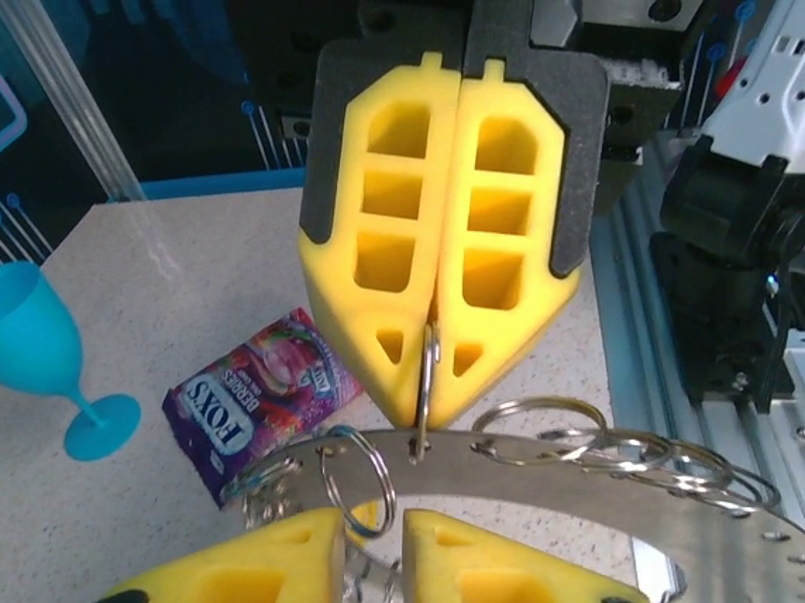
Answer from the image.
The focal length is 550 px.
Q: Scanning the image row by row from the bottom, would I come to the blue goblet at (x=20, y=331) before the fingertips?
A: no
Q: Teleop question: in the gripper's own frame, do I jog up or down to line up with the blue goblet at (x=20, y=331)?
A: down
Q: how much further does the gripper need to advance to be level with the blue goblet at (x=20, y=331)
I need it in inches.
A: 10.8in
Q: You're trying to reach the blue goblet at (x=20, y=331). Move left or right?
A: left
